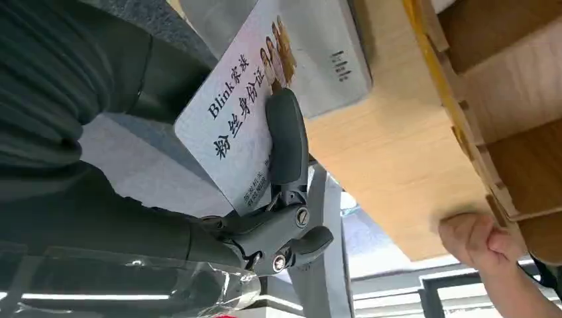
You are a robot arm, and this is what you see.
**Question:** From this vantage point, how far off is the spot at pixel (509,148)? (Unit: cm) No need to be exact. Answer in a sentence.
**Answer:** The camera sees the spot at pixel (509,148) at a depth of 17 centimetres.

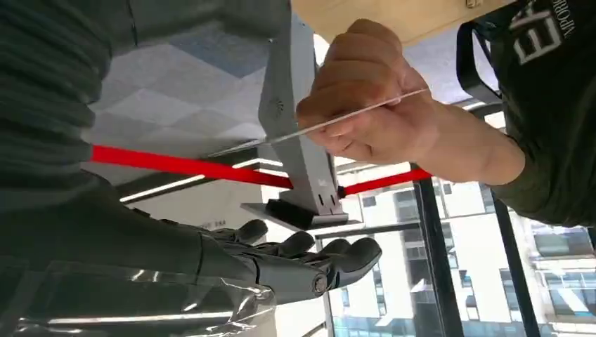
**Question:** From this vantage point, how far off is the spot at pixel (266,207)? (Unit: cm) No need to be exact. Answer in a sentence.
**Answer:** The camera sees the spot at pixel (266,207) at a depth of 118 centimetres.

